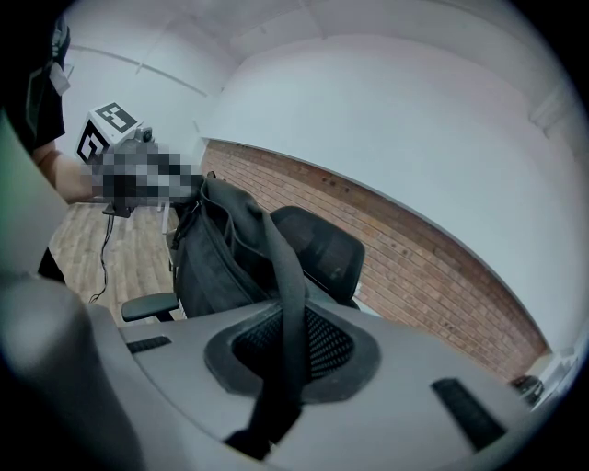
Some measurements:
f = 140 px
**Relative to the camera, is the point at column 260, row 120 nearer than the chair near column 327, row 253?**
No

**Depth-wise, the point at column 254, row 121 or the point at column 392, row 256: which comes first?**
point at column 392, row 256

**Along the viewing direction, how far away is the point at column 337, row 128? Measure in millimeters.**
755

